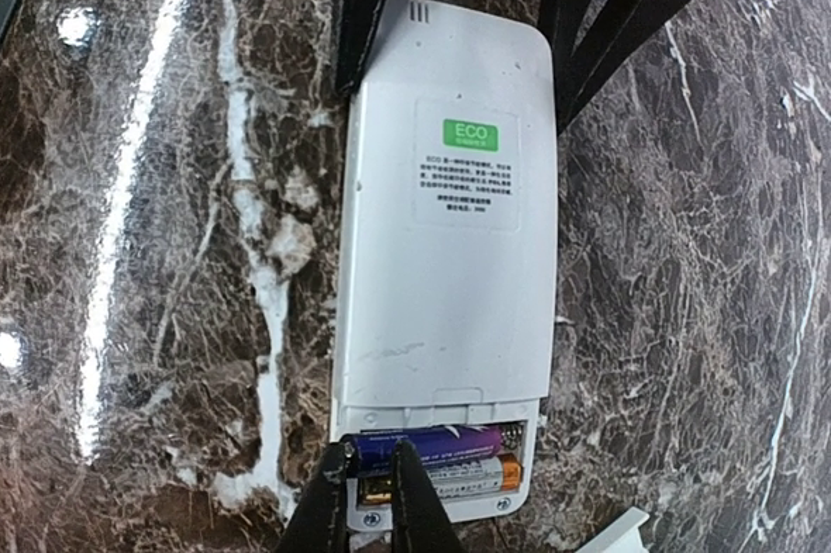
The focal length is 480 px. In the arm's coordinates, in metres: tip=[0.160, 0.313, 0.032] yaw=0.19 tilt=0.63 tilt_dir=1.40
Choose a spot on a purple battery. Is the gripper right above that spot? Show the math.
Purple battery: at (441, 446)
Where the gripper would land: (364, 455)
Error right in the picture ≈ 0.019 m
Error up in the picture ≈ -0.001 m
Picture right, in the arm's axes = (cos(yaw), sin(yaw)) = (cos(0.19), sin(0.19)) = (0.982, 0.189)
Picture up, in the arm's axes = (-sin(yaw), cos(yaw)) = (-0.189, 0.982)
Move = error right × picture right + error up × picture up = 0.019 × (0.982, 0.189) + (-0.001) × (-0.189, 0.982) = (0.019, 0.003) m
New position = tip + move = (0.160, 0.313) + (0.019, 0.003) = (0.179, 0.316) m
Length of the move = √(0.019² + 0.003²) = 0.019 m
Lined up (within 0.02 m)? 0.019 < 0.02, so yes
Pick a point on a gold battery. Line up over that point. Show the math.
Gold battery: at (485, 476)
Where the gripper would land: (364, 455)
Error right in the picture ≈ 0.032 m
Error up in the picture ≈ -0.011 m
Picture right, in the arm's axes = (cos(yaw), sin(yaw)) = (cos(0.19), sin(0.19)) = (0.982, 0.189)
Picture up, in the arm's axes = (-sin(yaw), cos(yaw)) = (-0.189, 0.982)
Move = error right × picture right + error up × picture up = 0.032 × (0.982, 0.189) + (-0.011) × (-0.189, 0.982) = (0.034, -0.005) m
New position = tip + move = (0.160, 0.313) + (0.034, -0.005) = (0.194, 0.308) m
Length of the move = √(0.034² + (-0.005)²) = 0.034 m
Already lined up (within 0.02 m)? 0.034 ≥ 0.02, so no
